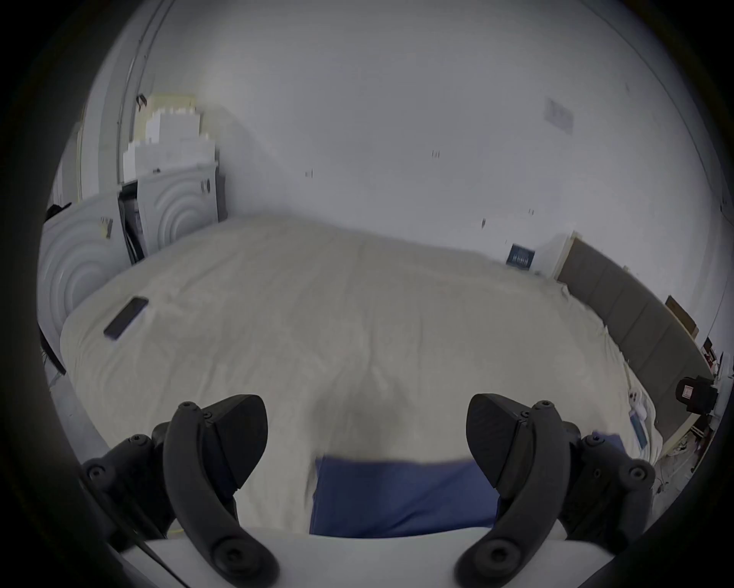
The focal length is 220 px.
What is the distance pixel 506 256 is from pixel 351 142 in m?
1.065

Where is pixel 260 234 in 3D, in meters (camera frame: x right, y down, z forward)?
(-0.472, -0.263, 0.858)

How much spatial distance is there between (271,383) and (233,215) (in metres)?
1.358

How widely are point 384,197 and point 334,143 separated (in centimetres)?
39.6

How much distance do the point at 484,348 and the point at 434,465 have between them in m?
0.315

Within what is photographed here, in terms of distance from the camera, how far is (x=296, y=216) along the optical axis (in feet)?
3.870

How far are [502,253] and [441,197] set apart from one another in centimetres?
48.9

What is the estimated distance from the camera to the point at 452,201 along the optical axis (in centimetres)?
100.8

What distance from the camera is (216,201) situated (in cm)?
105.0

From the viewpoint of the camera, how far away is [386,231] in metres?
1.147

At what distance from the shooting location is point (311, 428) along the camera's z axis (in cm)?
27.7

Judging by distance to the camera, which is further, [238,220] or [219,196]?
[219,196]

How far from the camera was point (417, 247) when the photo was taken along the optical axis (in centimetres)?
100.7

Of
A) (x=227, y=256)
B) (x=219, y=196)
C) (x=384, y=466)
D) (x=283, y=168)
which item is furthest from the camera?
(x=219, y=196)

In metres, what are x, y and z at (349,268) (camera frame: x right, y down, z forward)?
(-0.057, -0.086, 0.697)

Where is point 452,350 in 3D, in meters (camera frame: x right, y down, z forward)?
(0.193, 0.125, 0.456)

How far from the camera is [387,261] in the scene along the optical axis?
0.799 meters

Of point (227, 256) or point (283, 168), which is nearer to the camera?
point (227, 256)

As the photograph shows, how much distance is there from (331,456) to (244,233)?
93.3 centimetres

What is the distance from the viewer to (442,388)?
0.370 metres

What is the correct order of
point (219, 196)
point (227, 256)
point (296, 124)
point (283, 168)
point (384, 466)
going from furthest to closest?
point (219, 196), point (283, 168), point (296, 124), point (227, 256), point (384, 466)

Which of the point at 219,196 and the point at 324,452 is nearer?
the point at 324,452

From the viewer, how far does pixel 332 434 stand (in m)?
0.276
